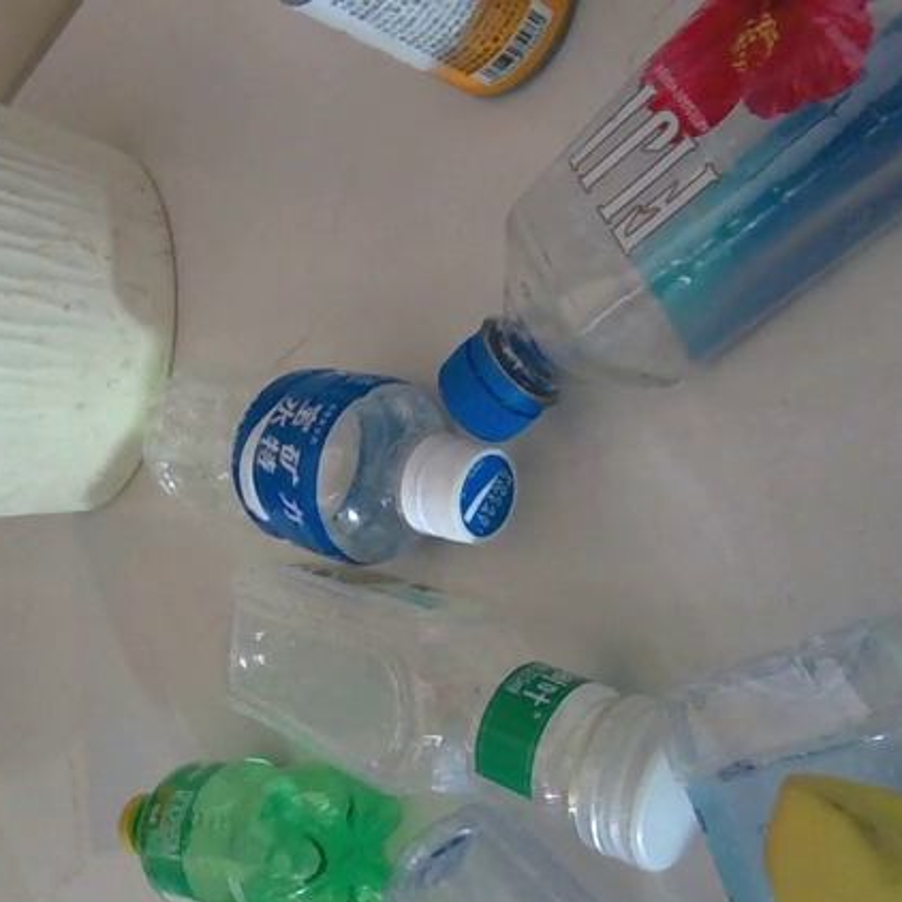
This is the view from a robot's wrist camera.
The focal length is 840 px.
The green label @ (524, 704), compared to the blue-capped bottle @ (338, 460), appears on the right side in the image.
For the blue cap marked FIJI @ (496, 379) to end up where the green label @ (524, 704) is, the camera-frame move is 0.6 cm right, 8.7 cm down and 0.8 cm back.
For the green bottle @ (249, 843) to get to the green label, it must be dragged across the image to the right.
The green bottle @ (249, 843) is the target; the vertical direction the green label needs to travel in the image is down.
